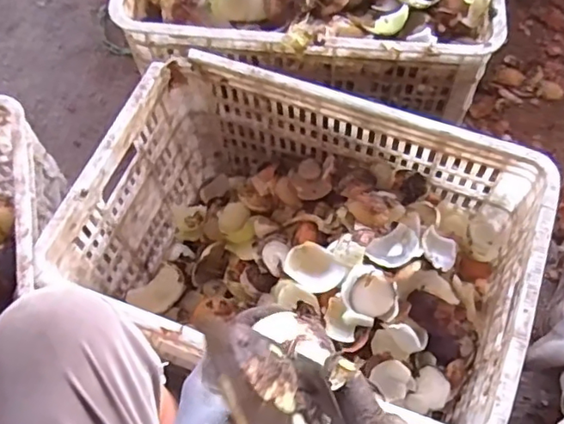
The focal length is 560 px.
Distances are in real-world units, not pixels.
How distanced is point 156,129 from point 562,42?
2.774ft

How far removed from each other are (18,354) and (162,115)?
1.483 ft

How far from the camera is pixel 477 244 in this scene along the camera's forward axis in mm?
771

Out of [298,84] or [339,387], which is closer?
[339,387]

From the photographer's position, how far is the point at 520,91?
107.0cm

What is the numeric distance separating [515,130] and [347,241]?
524 mm

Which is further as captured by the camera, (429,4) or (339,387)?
(429,4)

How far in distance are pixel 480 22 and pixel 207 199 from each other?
509 millimetres

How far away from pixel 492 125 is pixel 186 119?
562 millimetres

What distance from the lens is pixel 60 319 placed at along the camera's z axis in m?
0.426

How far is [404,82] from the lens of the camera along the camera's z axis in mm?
828

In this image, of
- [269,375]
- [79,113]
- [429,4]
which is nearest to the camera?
[269,375]

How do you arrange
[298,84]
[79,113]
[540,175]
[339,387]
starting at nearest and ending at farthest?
[339,387] < [540,175] < [298,84] < [79,113]

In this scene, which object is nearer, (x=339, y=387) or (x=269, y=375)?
(x=269, y=375)

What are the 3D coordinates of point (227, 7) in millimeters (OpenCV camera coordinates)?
(-76, -288, 820)

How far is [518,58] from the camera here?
110.4 centimetres

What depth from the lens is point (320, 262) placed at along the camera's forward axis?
69.2cm

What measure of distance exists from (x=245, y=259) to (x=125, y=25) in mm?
363

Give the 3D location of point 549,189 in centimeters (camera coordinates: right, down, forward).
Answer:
(30.8, -2.6, 63.3)

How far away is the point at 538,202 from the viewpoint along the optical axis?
25.16 inches

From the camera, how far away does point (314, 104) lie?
737 mm

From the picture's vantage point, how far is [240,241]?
33.35 inches

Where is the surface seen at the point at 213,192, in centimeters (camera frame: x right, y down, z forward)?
(-11.7, -3.3, 98.4)
